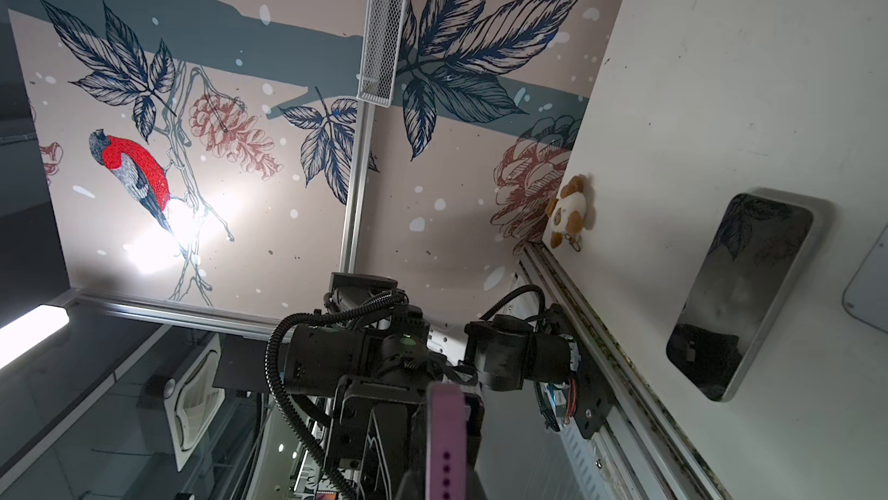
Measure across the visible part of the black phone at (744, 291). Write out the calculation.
Real span ≈ 6.5 cm
Edge pixels: (700, 268), (779, 310)
Span in the image = √((779 - 700)² + (310 - 268)²) = 89 px
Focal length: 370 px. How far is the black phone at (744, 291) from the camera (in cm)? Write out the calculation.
Depth = focal length × real span / span in the image = 370 × 6.5 / 89 = 27.0 cm
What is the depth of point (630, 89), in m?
0.482
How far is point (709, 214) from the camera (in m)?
0.326
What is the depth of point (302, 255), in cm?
77.1
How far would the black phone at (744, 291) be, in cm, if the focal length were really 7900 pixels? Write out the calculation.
Depth = focal length × real span / span in the image = 7900 × 6.5 / 89 = 577.0 cm
